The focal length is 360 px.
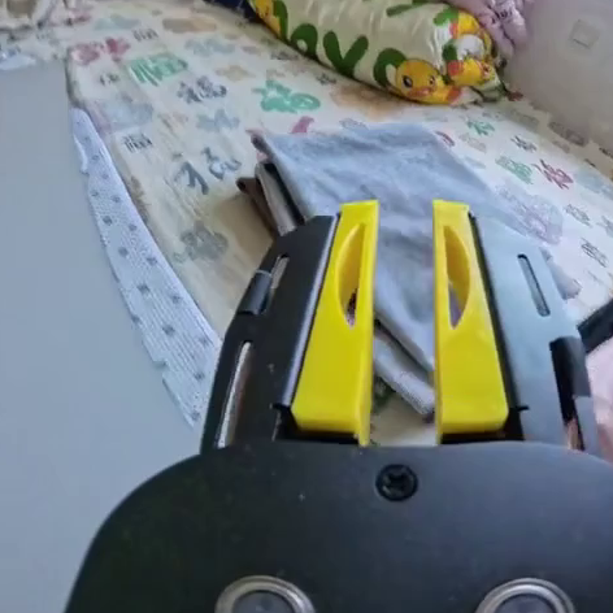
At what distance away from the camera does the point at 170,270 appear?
430 mm

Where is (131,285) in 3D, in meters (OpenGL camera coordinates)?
(-0.201, 0.014, -0.409)

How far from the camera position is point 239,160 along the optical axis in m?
0.567

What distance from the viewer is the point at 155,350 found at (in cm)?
37.2

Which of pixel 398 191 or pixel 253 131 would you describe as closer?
pixel 398 191

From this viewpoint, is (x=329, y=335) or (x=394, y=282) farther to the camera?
(x=394, y=282)

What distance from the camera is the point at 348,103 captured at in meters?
0.770

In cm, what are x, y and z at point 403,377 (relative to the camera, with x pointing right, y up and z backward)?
(9.0, -7.1, -35.1)

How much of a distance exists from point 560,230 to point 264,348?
750 millimetres

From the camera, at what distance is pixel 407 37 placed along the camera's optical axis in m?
0.698

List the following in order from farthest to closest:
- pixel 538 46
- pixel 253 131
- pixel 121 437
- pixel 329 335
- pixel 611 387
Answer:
pixel 538 46, pixel 253 131, pixel 121 437, pixel 611 387, pixel 329 335

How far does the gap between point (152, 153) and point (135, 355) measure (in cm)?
35.2

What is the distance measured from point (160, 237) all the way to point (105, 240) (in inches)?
2.83

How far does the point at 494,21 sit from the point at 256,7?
0.815 meters

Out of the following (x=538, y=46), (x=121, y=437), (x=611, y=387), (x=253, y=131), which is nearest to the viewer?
(x=611, y=387)

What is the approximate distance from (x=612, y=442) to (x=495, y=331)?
0.220m

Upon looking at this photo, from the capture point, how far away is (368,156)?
19.26 inches

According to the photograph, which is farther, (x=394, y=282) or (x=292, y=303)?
(x=394, y=282)

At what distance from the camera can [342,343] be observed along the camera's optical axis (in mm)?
81

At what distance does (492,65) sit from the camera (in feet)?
2.941

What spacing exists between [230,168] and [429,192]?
313 millimetres

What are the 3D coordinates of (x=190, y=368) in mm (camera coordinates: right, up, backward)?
(-116, -64, -369)

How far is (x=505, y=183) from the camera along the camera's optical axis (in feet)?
2.213
